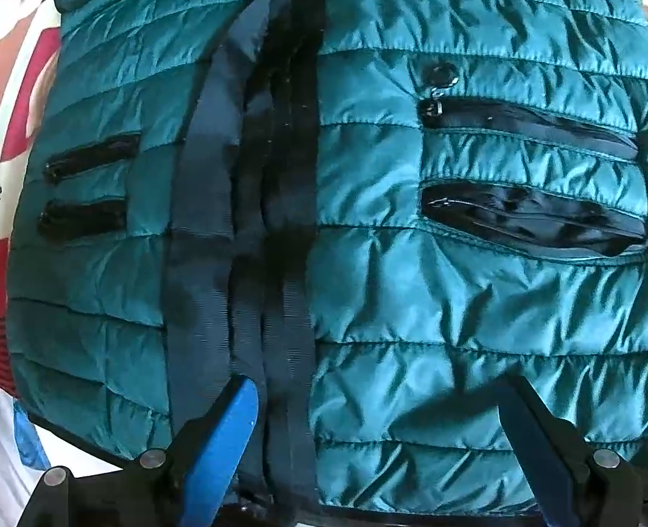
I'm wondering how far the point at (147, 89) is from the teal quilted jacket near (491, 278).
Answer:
19.7 cm.
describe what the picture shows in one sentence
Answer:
a teal quilted jacket with black trim and pockets is laid out over a patterned red and white fabric, with two gripper fingers reaching in from the bottom of the view.
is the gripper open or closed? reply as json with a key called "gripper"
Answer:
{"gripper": "open"}
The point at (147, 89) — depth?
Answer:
17.7 cm.
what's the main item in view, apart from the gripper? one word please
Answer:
jacket
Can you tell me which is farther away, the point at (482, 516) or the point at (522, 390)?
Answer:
The point at (482, 516).
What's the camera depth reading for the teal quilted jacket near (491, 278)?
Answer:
12.5 cm.
